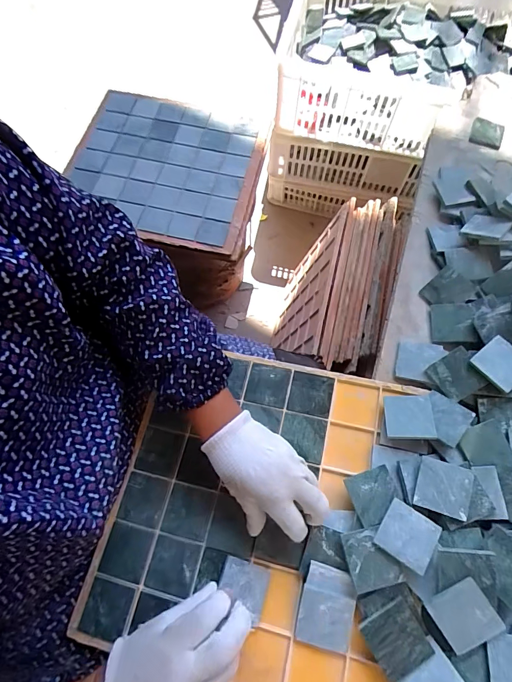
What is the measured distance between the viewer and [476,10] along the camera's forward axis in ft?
2.450

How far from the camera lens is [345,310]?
0.656m

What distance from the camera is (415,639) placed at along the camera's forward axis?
0.328m

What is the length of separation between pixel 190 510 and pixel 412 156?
2.630 ft

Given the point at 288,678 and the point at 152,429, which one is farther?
the point at 152,429

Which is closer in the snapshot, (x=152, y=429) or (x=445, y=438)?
(x=445, y=438)

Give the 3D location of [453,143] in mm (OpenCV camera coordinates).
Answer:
(299, -300, 561)

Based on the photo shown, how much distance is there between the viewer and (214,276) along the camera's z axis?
0.845 metres

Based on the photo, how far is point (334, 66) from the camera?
716mm

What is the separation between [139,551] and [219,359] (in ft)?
0.730

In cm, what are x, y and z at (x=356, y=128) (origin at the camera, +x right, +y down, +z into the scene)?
(20.6, -43.5, 75.7)

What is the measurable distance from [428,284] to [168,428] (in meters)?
0.377

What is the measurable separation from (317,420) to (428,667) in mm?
234

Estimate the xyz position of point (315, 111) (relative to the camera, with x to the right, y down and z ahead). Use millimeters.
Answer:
(119, -460, 740)

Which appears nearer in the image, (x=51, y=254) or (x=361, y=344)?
(x=51, y=254)

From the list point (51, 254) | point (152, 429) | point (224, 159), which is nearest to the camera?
point (51, 254)

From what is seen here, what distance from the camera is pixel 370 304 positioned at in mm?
632

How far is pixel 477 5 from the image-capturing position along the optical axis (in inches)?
29.03

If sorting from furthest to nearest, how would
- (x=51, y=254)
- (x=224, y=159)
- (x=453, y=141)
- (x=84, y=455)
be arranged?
(x=224, y=159), (x=453, y=141), (x=84, y=455), (x=51, y=254)

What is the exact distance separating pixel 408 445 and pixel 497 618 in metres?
0.158

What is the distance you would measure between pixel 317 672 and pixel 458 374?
32.9cm

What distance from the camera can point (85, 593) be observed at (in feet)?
1.241

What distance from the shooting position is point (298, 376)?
18.06 inches
